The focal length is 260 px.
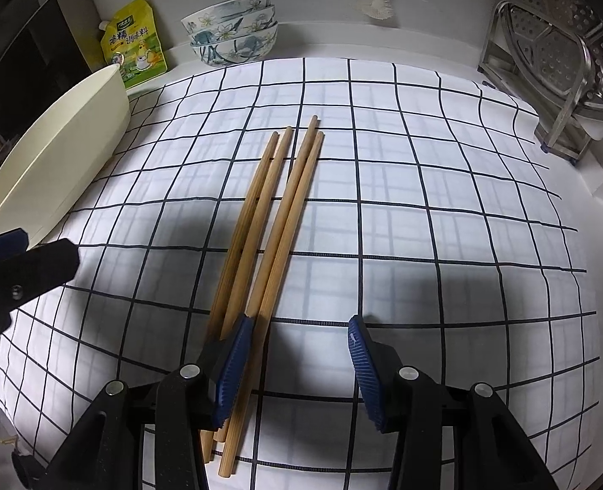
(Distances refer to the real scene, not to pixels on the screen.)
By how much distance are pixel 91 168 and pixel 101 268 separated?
11.7cm

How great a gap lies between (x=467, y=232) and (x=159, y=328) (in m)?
0.20

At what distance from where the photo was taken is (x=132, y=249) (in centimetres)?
16.1

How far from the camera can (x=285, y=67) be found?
0.770 feet

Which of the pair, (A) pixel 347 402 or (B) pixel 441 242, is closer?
(A) pixel 347 402

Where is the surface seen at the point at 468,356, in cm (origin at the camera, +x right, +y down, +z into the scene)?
(9.3, 5.9, 11.1)

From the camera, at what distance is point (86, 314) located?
0.14 metres

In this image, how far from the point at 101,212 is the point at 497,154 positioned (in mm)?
369

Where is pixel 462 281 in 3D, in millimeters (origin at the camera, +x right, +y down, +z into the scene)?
(96, 20, 133)

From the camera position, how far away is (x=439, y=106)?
0.694 feet

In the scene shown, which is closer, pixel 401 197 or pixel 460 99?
pixel 401 197

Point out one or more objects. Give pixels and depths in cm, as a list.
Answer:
- checked tablecloth [424, 212]: 15.7 cm

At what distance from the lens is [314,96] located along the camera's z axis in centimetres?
22.8

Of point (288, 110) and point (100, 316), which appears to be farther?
point (288, 110)

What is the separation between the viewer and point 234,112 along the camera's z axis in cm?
22.8

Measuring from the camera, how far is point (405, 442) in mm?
46

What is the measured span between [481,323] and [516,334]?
3.0 cm

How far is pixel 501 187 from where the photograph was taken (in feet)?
0.53
